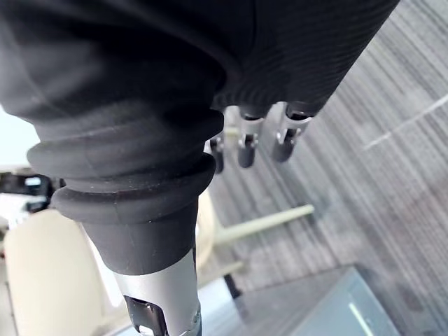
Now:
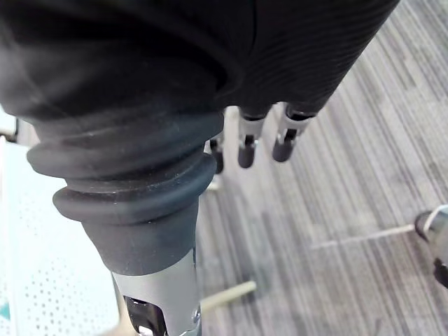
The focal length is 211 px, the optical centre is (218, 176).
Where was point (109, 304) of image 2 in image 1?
hidden
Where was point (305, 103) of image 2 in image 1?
on the gripper
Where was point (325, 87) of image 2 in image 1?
on the gripper
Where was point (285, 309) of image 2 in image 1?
[349, 218]
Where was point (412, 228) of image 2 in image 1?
out of view
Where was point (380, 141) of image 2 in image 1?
[411, 11]
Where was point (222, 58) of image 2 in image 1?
on the gripper
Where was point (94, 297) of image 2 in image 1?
hidden
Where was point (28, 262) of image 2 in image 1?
hidden
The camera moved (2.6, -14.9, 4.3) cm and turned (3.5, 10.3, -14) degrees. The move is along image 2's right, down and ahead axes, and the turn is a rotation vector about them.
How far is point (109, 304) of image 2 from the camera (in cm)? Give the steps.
Match in image 1: hidden, so can't triangulate
Depth by eye ~ 35.9 cm
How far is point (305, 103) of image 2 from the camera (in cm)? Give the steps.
Match in image 1: it moves with the camera, so can't triangulate
Depth by eye ~ 10.4 cm
